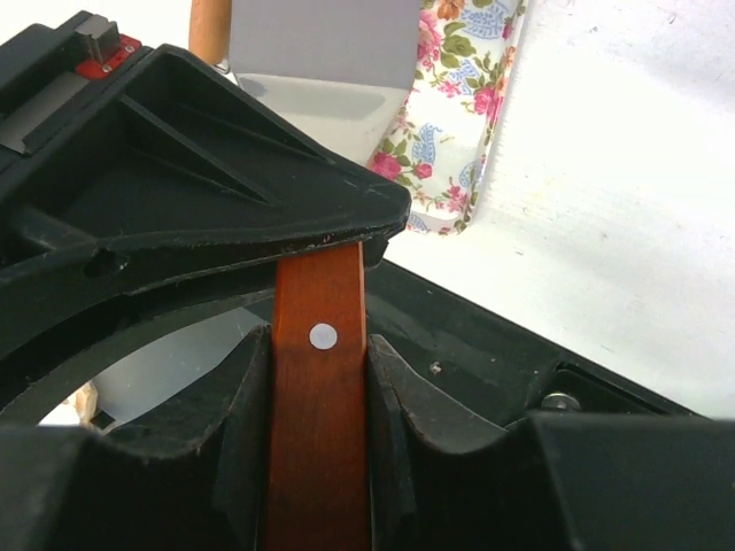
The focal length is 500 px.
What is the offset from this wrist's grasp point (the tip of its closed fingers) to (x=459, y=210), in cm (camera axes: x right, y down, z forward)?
(8.4, -6.7, 23.6)

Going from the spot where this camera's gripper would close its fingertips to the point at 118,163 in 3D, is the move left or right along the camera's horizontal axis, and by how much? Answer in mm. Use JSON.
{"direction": "left", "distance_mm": 49}

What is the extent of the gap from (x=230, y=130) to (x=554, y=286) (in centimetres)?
30.4

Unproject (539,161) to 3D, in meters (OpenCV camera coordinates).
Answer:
(0.116, -0.077, 0.347)

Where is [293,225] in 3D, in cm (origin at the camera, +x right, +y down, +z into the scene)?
(-1.9, -1.3, 12.7)

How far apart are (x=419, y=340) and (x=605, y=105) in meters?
0.235

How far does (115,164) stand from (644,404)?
15.60 inches

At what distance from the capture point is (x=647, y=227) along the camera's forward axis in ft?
1.108

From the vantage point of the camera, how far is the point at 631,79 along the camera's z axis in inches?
12.05

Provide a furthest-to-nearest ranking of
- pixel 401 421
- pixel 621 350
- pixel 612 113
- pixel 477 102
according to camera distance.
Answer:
pixel 621 350 → pixel 477 102 → pixel 612 113 → pixel 401 421

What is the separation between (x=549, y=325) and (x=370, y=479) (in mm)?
321

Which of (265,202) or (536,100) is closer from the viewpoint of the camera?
(265,202)

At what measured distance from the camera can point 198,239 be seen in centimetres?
11.2

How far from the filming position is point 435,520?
0.057 meters

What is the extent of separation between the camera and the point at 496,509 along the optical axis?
0.132 feet

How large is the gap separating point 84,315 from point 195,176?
0.151ft

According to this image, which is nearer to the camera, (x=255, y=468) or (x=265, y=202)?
(x=255, y=468)

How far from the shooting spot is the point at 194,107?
0.139 m

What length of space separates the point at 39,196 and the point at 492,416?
0.422m

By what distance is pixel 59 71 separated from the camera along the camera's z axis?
117 mm

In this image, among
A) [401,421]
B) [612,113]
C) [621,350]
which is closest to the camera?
[401,421]

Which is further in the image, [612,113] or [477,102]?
[477,102]

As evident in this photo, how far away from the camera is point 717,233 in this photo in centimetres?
32.3

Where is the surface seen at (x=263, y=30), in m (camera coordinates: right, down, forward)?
(-0.082, -0.194, 0.386)

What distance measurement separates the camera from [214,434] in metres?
0.067

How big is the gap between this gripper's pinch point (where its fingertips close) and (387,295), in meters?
0.302

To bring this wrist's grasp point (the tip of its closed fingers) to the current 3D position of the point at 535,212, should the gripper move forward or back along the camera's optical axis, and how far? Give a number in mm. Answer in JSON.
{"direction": "forward", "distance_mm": 215}
